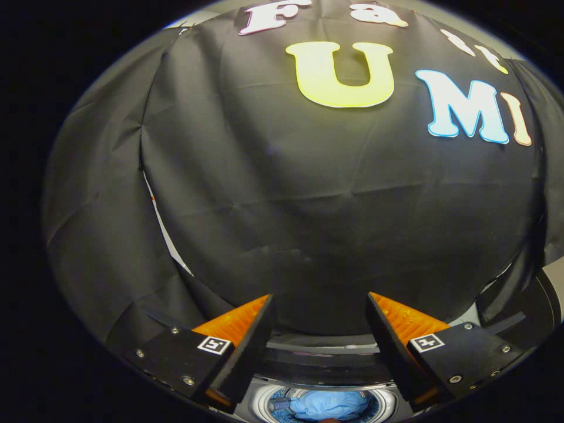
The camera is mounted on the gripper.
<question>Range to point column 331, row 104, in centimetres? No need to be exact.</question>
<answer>~44 centimetres</answer>
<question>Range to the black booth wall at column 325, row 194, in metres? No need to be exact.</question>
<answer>~0.52 metres</answer>
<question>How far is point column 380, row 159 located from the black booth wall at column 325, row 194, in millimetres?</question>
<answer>~196 millimetres</answer>
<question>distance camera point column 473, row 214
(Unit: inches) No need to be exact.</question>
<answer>~17 inches</answer>
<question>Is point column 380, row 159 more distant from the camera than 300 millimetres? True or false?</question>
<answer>true</answer>
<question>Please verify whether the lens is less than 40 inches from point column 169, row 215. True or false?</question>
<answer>true</answer>
